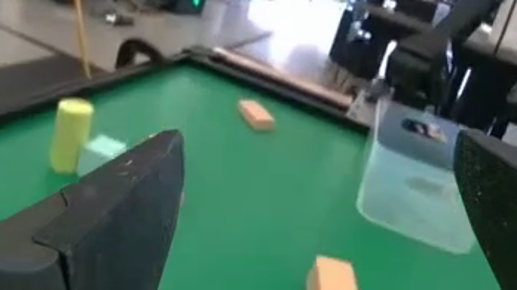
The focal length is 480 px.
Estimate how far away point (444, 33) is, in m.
0.723
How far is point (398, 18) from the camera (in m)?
1.212
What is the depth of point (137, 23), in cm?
405.8
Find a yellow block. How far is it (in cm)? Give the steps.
Location: (76, 109)
Opposite edges: (64, 172), (77, 99)
Span in pixels = √((77 - 64)² + (172 - 99)²) = 74 px
Real span ≈ 6.6 cm
Depth = focal length · real span / span in pixels = 480 · 6.6 / 74 = 42.8 cm
